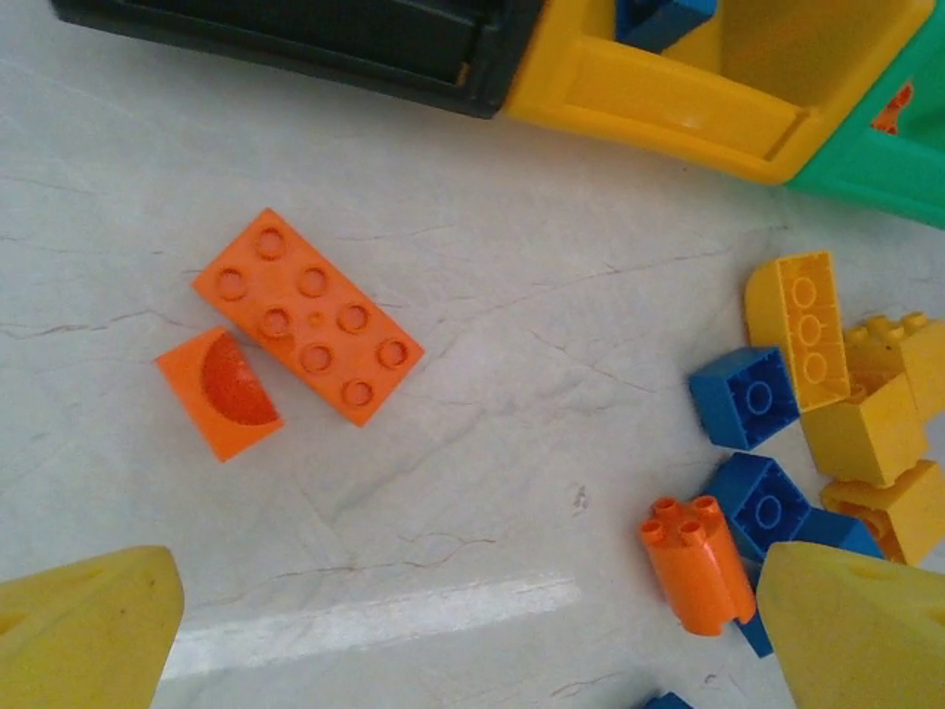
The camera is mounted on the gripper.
Which of the oblong orange lego at [687, 538] or the orange brick at [270, 281] leaves more empty space between itself and the bottom of the image? the orange brick
If the orange brick at [270, 281] were pushed sideways toward the image's nearest edge, would it go right or left? left
Suppose a robot drags the orange brick at [270, 281] a little to the left. Relative to the image, is that away from the centre or toward the centre? away from the centre
